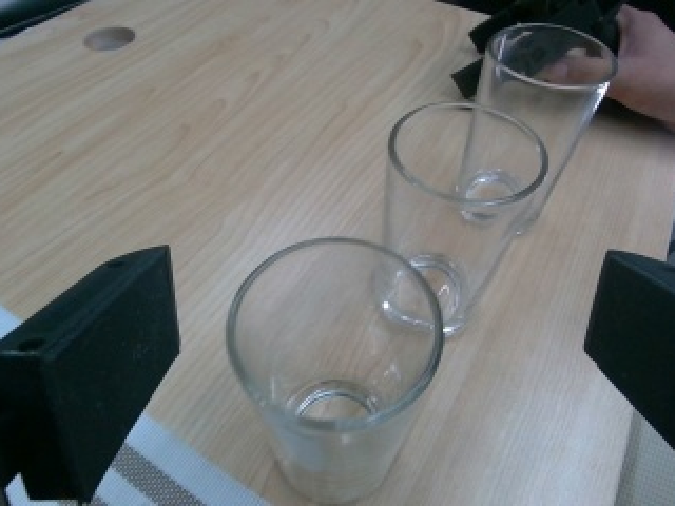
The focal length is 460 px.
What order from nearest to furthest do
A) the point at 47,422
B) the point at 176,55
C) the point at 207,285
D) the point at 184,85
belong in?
the point at 47,422 < the point at 207,285 < the point at 184,85 < the point at 176,55

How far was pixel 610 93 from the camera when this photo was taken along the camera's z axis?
1.142 ft

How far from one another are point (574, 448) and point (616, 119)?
0.28 meters

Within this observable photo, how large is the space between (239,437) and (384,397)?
0.07 metres

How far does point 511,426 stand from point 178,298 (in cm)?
19.2

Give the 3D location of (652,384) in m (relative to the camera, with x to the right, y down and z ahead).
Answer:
(0.054, 0.022, 0.077)

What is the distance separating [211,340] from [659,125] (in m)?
0.38

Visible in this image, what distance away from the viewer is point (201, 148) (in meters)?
0.35

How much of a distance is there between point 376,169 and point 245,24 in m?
0.26

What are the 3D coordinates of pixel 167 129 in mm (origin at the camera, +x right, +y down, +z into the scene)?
(-135, -98, 365)

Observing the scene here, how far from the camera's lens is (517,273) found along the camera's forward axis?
27.9 cm

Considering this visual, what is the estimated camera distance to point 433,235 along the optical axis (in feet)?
0.59

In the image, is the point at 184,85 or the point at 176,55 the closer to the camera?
the point at 184,85

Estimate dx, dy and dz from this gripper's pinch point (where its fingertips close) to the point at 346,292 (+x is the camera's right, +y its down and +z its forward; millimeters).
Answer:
(-7, 7, 52)

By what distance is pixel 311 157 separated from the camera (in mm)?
345

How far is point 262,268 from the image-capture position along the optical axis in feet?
0.47

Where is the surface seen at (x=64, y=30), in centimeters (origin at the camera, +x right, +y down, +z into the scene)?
(-28.0, -22.8, 46.7)

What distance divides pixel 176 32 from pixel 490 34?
308 millimetres

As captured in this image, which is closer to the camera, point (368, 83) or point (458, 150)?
point (458, 150)

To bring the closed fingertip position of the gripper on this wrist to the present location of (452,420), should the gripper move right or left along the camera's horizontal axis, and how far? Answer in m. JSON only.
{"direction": "right", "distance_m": 0.046}

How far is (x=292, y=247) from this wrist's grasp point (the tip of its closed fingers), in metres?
0.04

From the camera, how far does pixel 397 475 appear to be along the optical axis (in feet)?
0.68

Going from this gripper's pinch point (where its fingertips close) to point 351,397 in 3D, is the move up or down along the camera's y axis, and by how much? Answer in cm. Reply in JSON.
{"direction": "down", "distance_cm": 6.4}

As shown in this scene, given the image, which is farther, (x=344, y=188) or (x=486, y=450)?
(x=344, y=188)

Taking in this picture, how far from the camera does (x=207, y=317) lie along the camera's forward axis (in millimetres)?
259

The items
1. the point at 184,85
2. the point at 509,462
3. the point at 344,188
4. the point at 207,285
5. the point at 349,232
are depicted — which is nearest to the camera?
the point at 509,462

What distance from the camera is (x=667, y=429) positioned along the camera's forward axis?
7.5 cm
